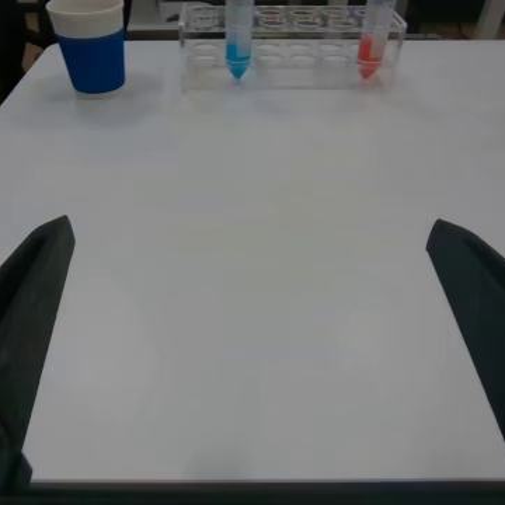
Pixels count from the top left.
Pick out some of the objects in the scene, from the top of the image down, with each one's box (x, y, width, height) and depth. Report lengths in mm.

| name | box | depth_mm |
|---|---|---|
| blue and white cup | [46, 0, 79, 97] | 446 |
| tube with blue liquid | [226, 0, 28, 80] | 468 |
| tube with red liquid | [358, 0, 39, 80] | 470 |
| clear test tube rack | [180, 3, 227, 88] | 512 |

